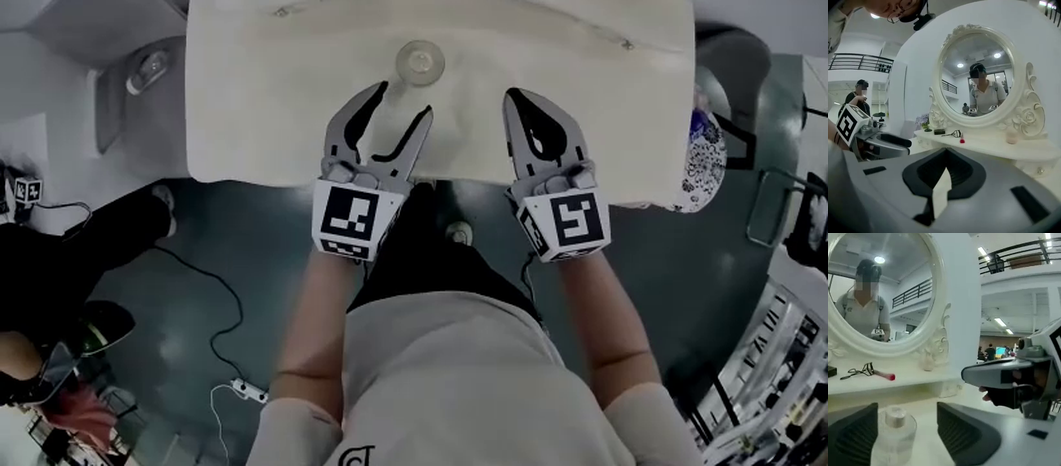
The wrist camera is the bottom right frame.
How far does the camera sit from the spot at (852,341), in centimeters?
23.0 centimeters

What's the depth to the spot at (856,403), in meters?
0.226 meters

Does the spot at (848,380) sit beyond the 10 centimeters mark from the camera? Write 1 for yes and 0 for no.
1

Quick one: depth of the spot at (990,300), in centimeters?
317.8 centimeters

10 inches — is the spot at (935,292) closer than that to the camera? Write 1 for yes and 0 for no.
0

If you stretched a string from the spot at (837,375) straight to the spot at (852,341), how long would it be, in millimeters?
102 millimeters

